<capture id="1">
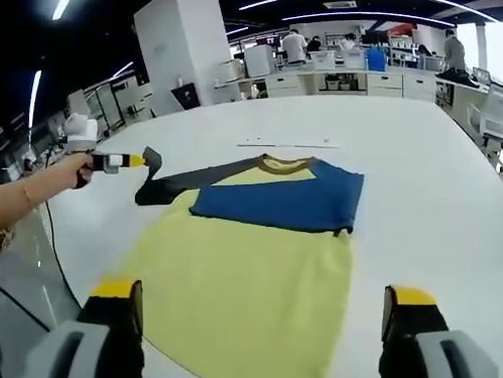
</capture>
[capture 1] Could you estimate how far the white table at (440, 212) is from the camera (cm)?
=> Approx. 24.6 centimetres.
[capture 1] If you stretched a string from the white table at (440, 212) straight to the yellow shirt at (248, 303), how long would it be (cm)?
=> Approx. 32.7 centimetres.
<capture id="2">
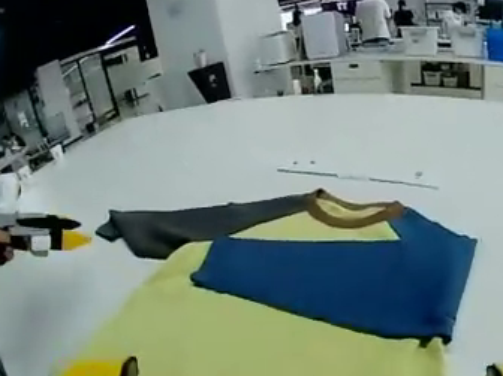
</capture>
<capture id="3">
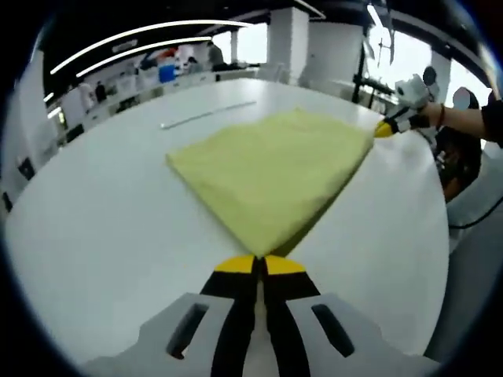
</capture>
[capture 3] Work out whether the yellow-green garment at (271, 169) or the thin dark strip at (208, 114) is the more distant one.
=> The thin dark strip.
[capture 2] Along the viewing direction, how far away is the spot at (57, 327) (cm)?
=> Approx. 34.4 centimetres.
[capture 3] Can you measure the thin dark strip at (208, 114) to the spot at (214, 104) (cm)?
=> Approx. 10.8 centimetres.
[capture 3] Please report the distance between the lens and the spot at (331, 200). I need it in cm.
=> Approx. 17.5 centimetres.
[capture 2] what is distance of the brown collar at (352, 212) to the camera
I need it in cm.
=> Approx. 40.7 centimetres.
